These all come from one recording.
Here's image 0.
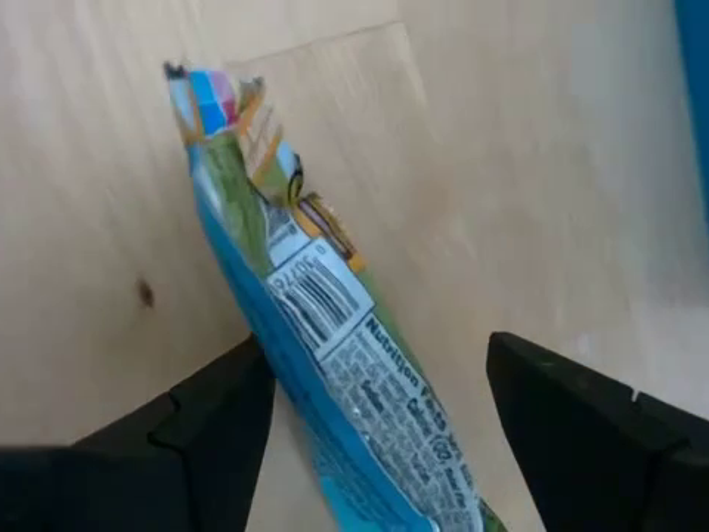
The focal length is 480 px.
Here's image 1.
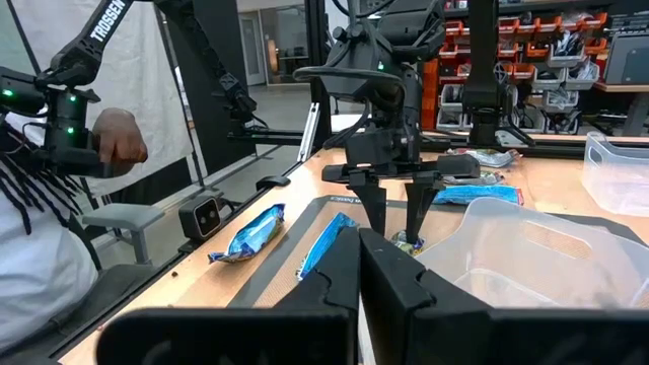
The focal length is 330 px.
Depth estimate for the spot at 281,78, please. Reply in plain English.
The photo places the spot at 281,78 at a depth of 4748 millimetres.
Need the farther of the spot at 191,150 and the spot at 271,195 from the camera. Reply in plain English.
Depth comparison of the spot at 191,150 and the spot at 271,195: the farther is the spot at 191,150.
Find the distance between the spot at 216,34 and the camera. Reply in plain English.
Looking through the camera, the spot at 216,34 is about 2972 millimetres away.
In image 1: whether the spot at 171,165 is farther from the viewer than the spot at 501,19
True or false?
true
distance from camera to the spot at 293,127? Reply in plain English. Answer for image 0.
The scene depth at the spot at 293,127 is 109 millimetres.
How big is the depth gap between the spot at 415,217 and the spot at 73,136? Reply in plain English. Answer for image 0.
The range offset of the spot at 415,217 beyond the spot at 73,136 is 26 millimetres.
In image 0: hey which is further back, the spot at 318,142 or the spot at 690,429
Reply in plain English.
Between the spot at 318,142 and the spot at 690,429, the more distant from the lens is the spot at 318,142.
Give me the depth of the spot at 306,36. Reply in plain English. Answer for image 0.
The distance between the lens and the spot at 306,36 is 109 millimetres.
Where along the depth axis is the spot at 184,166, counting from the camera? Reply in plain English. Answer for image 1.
The camera sees the spot at 184,166 at a depth of 2779 millimetres.
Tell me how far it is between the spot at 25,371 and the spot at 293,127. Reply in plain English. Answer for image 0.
The distance from the spot at 25,371 to the spot at 293,127 is 75 millimetres.
